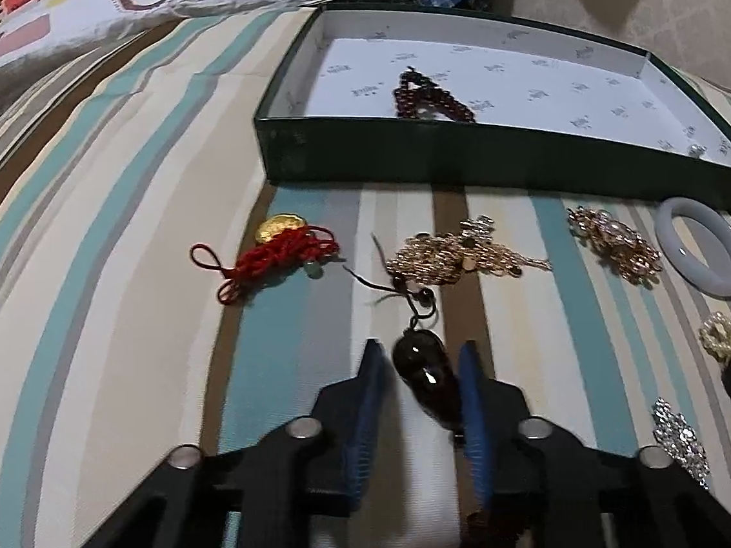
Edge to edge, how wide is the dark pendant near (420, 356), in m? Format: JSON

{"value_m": 0.014}

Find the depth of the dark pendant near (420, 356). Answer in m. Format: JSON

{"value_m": 0.119}

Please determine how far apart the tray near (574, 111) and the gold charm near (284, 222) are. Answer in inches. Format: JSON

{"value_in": 8.8}

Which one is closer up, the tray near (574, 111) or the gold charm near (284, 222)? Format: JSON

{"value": "gold charm"}

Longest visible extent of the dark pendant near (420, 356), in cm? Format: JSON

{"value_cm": 3.4}

